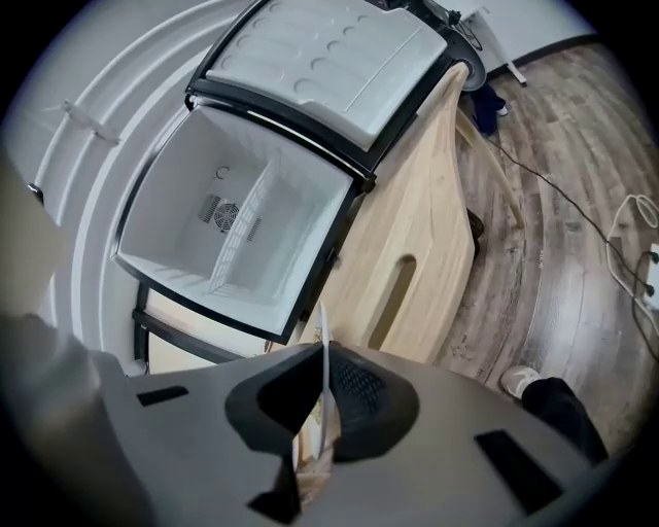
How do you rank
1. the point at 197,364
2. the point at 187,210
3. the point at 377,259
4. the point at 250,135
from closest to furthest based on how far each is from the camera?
the point at 377,259, the point at 250,135, the point at 187,210, the point at 197,364

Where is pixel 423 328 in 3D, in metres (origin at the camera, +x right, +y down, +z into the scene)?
(0.075, 0.050, 0.107)

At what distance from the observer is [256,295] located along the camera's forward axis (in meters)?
0.440

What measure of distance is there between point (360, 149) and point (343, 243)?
0.653ft

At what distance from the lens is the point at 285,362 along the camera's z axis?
0.074 m

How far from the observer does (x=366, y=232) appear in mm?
270

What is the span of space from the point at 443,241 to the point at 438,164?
12.6cm

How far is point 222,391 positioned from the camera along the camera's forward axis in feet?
0.144

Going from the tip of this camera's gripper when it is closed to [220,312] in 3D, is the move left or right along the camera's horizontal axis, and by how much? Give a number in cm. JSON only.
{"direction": "left", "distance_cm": 20.4}

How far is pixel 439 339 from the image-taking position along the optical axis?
0.095m

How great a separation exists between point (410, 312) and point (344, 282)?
14.4 centimetres

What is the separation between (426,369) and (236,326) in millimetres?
322

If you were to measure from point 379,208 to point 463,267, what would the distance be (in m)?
0.195

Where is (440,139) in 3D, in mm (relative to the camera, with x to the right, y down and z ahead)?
(171, -195, 170)

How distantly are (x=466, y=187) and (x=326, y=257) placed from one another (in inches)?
10.23

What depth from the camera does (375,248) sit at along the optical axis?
22.2 cm

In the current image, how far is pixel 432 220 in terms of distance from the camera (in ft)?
0.466

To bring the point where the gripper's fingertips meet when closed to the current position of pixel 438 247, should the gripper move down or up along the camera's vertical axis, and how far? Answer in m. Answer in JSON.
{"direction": "up", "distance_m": 0.070}

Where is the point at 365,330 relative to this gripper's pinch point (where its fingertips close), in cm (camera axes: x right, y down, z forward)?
(4.8, 2.1, 6.1)

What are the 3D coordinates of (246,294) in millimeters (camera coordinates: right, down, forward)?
(-232, 82, 404)

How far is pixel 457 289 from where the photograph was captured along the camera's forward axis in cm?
9.7

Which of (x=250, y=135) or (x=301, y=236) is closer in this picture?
(x=250, y=135)

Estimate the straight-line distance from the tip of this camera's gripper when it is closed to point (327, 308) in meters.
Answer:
0.172

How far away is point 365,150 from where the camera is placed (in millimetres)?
263

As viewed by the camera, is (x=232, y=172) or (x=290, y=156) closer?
(x=290, y=156)

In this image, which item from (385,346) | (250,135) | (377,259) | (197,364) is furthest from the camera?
(197,364)

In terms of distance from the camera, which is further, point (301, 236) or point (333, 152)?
point (301, 236)
